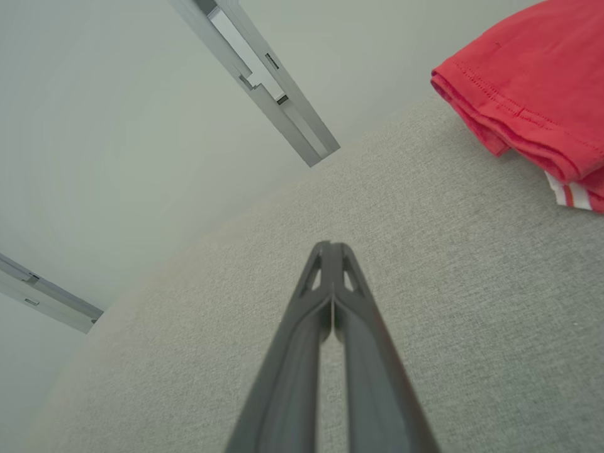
Question: Looking at this photo, would you say the garment at pixel (579,95) is nearer to the camera than the point at (288,333)?
Answer: No

Question: Can you see whether the point at (112,207) or the point at (548,250) is farther from the camera? Reply in plain English.
Answer: The more distant is the point at (112,207).

Question: What's the depth to the point at (233,243) (centimeters)? Reply in plain English.
Answer: Somewhere near 43.3 centimeters.

